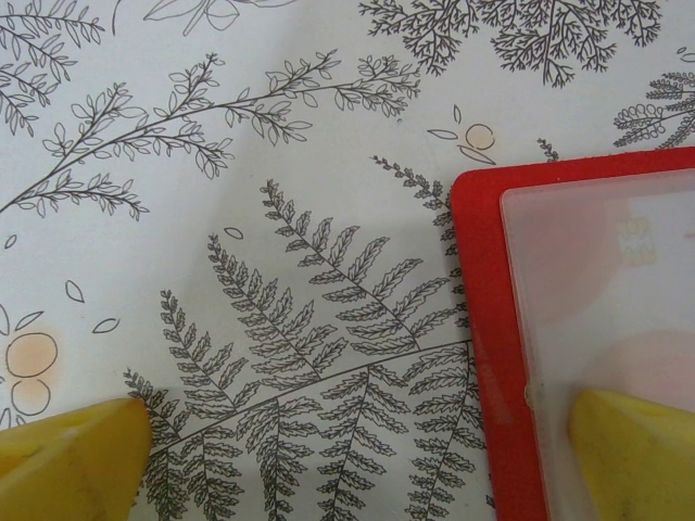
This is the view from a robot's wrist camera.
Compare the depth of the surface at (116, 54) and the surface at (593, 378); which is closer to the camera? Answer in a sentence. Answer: Looking at the surface at (116, 54) and the surface at (593, 378), the camera sits closer to the surface at (593, 378).
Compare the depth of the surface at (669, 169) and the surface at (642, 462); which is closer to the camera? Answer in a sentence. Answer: Looking at the surface at (669, 169) and the surface at (642, 462), the camera sits closer to the surface at (642, 462).
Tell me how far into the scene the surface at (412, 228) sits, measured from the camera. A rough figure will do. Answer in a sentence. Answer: The surface at (412, 228) sits 107 mm from the camera.
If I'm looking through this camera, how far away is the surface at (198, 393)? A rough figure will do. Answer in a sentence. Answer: The photo places the surface at (198, 393) at a depth of 102 mm.
